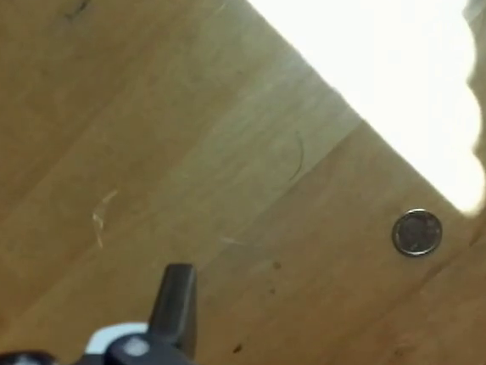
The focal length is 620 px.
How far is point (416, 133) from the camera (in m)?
0.292
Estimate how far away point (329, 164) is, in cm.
29.9
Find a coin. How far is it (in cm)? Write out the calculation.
Pixel: (416, 233)
Edge pixels: (391, 233), (442, 233)
Size in pixels = 442 − 391 = 51 px
Physical size ≈ 2.5 cm
Depth = focal length × physical size ÷ size in pixels = 620 × 2.5 ÷ 51 = 30.4 cm
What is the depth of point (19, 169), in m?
0.305
